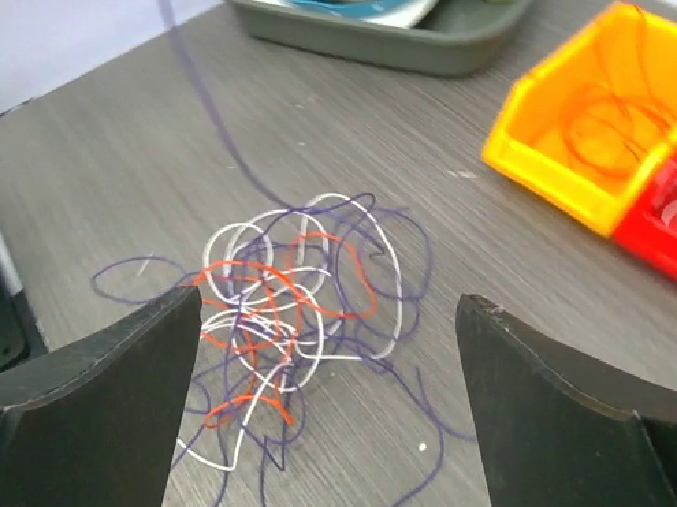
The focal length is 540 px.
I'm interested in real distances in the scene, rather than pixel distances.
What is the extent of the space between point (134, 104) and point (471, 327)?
0.56 m

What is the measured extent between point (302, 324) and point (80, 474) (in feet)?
1.10

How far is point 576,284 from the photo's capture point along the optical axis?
1.328 ft

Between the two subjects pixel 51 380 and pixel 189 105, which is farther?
pixel 189 105

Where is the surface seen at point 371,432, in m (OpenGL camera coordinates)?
(0.022, -0.121, -0.366)

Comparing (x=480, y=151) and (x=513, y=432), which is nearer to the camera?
(x=513, y=432)

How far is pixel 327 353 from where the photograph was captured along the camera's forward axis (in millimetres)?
402

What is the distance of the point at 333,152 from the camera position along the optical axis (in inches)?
20.23

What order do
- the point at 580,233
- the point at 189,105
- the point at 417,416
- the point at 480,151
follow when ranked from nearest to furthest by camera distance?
the point at 417,416 → the point at 580,233 → the point at 480,151 → the point at 189,105

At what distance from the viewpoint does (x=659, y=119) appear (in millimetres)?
473

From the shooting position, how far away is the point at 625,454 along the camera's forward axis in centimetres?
6.6

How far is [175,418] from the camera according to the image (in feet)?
0.43

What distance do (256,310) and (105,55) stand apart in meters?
0.49

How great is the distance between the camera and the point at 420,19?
0.60 metres

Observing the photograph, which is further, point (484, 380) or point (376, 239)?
point (376, 239)

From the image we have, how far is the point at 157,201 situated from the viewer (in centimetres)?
51.0

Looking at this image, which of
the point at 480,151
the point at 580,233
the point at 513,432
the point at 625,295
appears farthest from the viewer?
the point at 480,151

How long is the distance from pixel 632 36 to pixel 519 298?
256mm

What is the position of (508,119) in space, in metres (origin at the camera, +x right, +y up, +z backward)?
(0.136, 0.108, -0.428)

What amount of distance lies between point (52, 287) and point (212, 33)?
1.202 ft

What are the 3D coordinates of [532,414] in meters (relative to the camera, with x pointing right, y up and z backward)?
(0.035, -0.029, -0.096)

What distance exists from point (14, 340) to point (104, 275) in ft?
0.28

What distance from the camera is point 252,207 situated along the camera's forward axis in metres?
0.49
